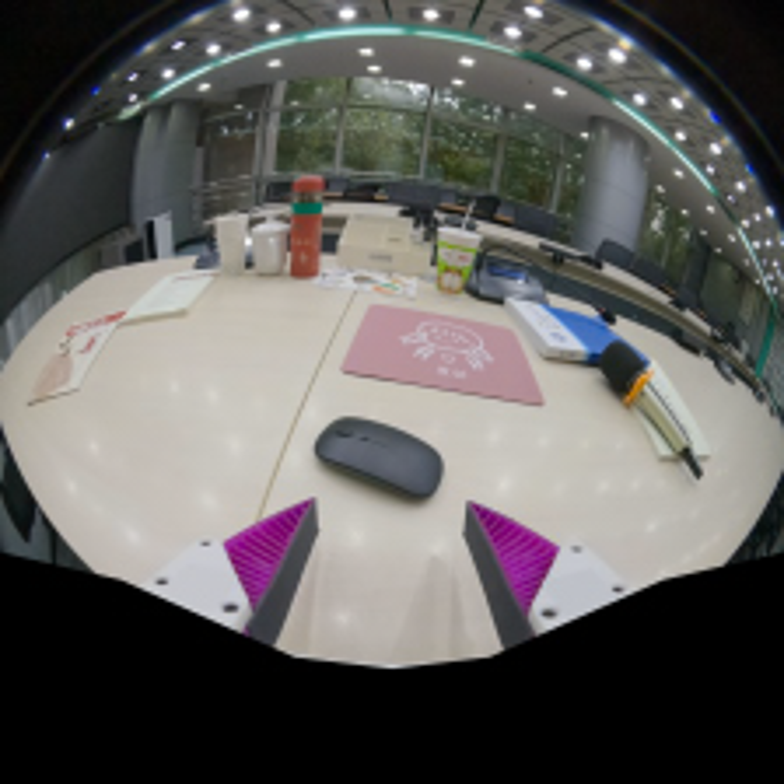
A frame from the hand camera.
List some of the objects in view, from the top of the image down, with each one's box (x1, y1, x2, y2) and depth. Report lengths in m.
- red bottle: [290, 175, 326, 276], 0.491 m
- beige box: [336, 214, 434, 276], 0.682 m
- white mug: [214, 214, 248, 276], 0.538 m
- white mug: [252, 220, 290, 276], 0.541 m
- green paper cup: [438, 228, 483, 294], 0.527 m
- white notebook: [122, 270, 217, 322], 0.484 m
- blue and white box: [504, 298, 620, 364], 0.483 m
- white carton: [504, 298, 588, 360], 0.461 m
- pink mouse pad: [343, 304, 542, 406], 0.420 m
- blue folder: [542, 304, 630, 364], 0.522 m
- black microphone: [598, 340, 704, 480], 0.362 m
- black computer mouse: [315, 416, 444, 497], 0.247 m

